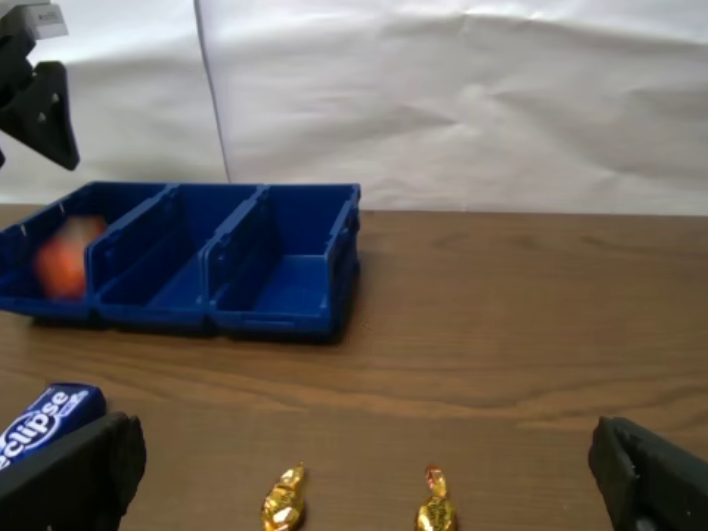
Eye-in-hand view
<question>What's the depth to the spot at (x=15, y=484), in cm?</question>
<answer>6.7</answer>
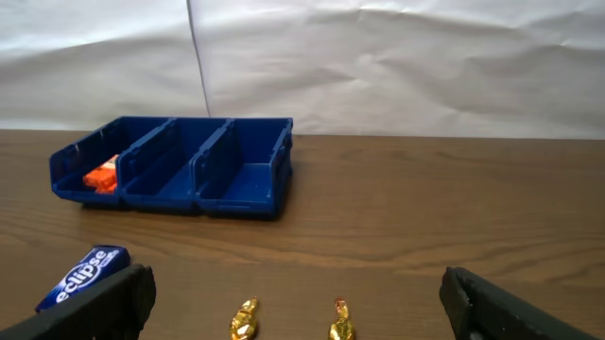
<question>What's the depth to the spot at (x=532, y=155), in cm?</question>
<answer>52.0</answer>
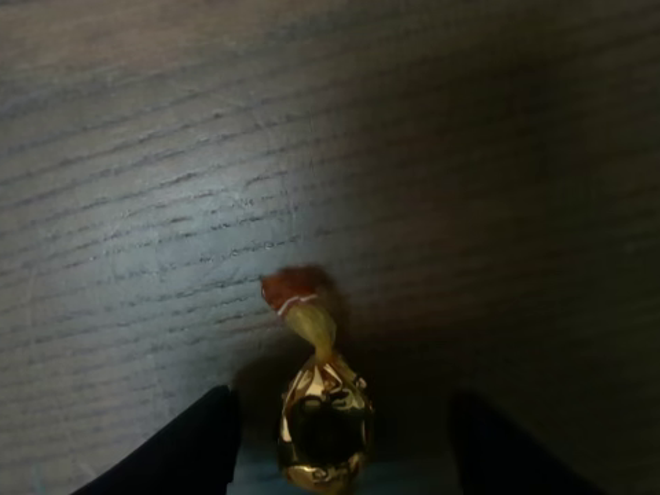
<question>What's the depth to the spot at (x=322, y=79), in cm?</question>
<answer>9.5</answer>
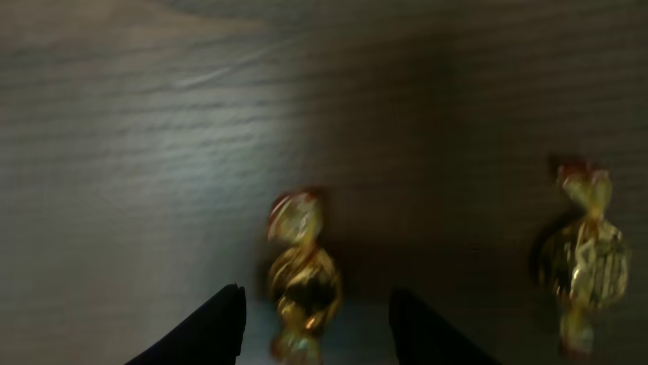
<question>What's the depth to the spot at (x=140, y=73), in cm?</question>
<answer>9.9</answer>
